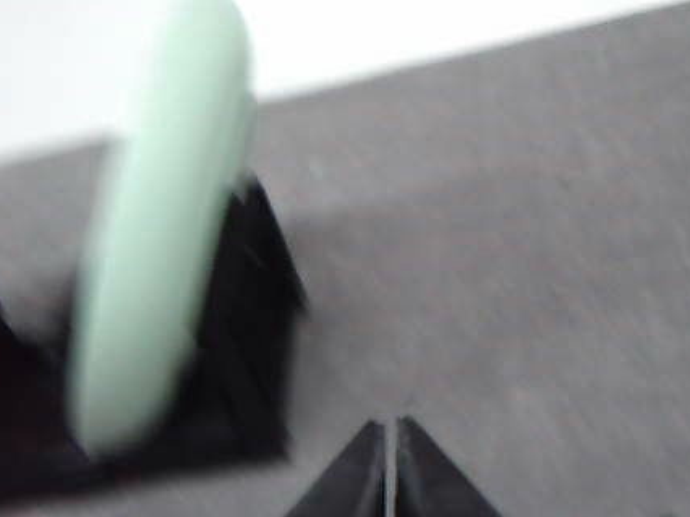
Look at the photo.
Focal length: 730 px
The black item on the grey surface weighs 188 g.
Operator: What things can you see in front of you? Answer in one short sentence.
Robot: I can see a blurry pale green rounded object, a black rack-like or box-like item, a grey textured surface, a white area beyond it, and dark gripper tips at the bottom edge.
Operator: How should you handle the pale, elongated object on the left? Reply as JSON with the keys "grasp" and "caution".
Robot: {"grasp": "close the fingers gently across its narrow side", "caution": "avoid bumping the black item beneath it"}
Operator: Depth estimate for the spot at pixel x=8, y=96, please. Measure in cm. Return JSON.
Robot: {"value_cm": 76.1}
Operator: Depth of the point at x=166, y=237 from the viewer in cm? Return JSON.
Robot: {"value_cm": 23.9}
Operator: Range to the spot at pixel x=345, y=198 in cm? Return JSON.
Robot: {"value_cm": 51.2}
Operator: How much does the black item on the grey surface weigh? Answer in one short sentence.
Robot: The black item weighs 188 g.
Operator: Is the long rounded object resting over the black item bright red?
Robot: No, it's pale green.
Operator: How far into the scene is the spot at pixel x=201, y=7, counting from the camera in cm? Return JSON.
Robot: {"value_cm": 27.2}
